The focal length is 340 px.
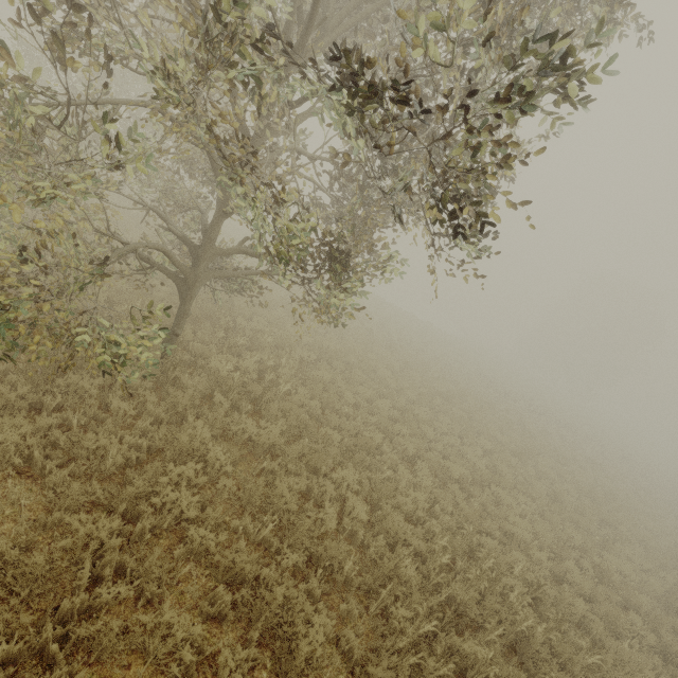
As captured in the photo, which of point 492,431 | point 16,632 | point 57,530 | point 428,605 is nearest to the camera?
point 16,632

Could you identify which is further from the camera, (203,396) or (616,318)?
(616,318)

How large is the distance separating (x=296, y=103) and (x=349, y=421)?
7.48 metres

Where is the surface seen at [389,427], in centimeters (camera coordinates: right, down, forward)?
(136, 239, 915)

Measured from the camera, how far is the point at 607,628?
759cm

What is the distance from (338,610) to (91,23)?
7.69m

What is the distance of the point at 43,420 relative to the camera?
4.54 metres

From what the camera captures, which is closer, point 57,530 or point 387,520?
point 57,530

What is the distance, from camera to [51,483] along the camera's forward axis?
422 centimetres

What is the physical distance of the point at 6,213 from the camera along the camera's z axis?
5.83 m

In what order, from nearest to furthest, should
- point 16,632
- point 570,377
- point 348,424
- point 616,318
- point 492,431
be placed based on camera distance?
point 16,632 < point 348,424 < point 492,431 < point 616,318 < point 570,377

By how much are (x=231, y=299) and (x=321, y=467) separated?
7626 mm

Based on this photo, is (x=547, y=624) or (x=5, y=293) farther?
(x=547, y=624)

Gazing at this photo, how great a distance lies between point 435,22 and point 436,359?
22.2 meters

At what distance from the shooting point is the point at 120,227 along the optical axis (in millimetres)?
12297

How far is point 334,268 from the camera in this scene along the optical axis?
18.6ft

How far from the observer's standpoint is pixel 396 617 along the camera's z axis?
4.98m

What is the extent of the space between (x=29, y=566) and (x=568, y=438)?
1144 inches

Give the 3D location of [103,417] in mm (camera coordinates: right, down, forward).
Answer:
(-3892, 1303, 5598)

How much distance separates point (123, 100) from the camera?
4.49 m

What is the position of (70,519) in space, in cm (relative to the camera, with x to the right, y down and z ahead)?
(-310, 209, 391)

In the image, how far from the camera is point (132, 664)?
134 inches
